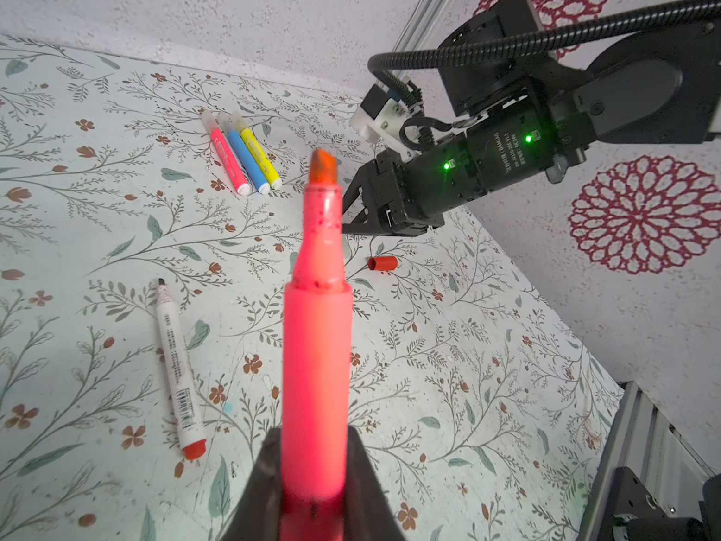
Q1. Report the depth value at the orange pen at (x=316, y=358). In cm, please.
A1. 6.3

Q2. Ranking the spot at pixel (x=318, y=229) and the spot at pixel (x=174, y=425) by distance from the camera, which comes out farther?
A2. spot at pixel (x=174, y=425)

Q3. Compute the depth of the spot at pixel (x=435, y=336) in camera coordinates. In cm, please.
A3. 40.1

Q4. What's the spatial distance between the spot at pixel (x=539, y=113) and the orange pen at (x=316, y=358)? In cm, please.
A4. 26.3

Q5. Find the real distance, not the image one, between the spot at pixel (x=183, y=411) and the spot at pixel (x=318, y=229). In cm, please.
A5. 19.8

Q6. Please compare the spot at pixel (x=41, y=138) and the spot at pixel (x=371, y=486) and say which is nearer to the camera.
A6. spot at pixel (x=371, y=486)

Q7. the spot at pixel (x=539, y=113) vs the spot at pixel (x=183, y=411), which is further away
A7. spot at pixel (x=539, y=113)

